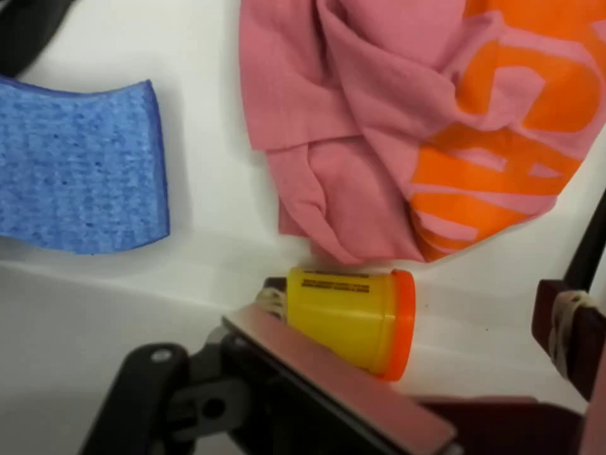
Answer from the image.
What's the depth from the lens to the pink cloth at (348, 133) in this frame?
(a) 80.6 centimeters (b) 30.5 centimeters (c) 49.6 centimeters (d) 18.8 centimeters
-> (d) 18.8 centimeters
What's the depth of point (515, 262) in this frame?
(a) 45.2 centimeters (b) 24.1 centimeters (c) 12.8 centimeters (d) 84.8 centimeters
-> (b) 24.1 centimeters
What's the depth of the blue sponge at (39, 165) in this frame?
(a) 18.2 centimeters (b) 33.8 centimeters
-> (a) 18.2 centimeters
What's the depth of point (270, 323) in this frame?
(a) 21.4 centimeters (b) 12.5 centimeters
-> (b) 12.5 centimeters
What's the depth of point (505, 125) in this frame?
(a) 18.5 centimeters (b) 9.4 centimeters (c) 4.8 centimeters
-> (a) 18.5 centimeters
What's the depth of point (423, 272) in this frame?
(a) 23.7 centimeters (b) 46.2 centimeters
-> (a) 23.7 centimeters
